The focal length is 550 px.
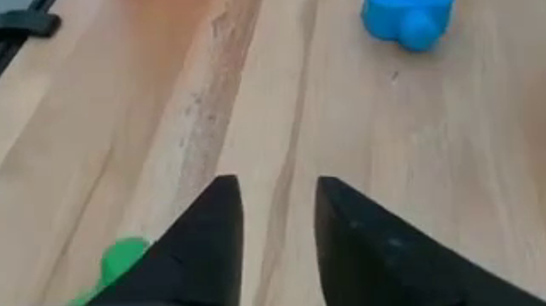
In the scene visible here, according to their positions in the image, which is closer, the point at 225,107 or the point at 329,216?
the point at 329,216

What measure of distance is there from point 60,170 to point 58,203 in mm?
25

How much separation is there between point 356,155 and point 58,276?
185mm

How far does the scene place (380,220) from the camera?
0.087 meters

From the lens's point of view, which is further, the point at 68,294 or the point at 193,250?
the point at 68,294

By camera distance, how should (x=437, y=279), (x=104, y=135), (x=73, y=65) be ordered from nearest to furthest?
1. (x=437, y=279)
2. (x=104, y=135)
3. (x=73, y=65)

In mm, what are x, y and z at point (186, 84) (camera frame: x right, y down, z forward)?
(-63, -50, 391)

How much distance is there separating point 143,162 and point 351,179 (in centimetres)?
12.8

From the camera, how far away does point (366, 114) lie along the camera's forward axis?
36.9 cm

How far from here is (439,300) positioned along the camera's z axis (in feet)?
0.212

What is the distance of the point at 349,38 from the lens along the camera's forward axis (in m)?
0.422

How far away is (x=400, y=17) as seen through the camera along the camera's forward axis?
0.403m

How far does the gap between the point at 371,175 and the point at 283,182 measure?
0.172 feet

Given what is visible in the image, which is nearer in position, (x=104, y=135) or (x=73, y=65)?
(x=104, y=135)

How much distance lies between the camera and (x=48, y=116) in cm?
36.9

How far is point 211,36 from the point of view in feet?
1.398

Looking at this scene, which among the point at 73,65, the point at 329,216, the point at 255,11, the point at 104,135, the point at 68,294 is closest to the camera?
the point at 329,216

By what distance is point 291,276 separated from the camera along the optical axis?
0.962ft

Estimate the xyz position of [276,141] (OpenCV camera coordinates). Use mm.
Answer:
(1, -7, 354)

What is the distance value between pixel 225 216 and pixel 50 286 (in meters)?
0.238

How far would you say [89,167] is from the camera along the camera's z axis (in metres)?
0.340

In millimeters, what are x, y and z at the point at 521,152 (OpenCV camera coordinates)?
(149, -1, 348)
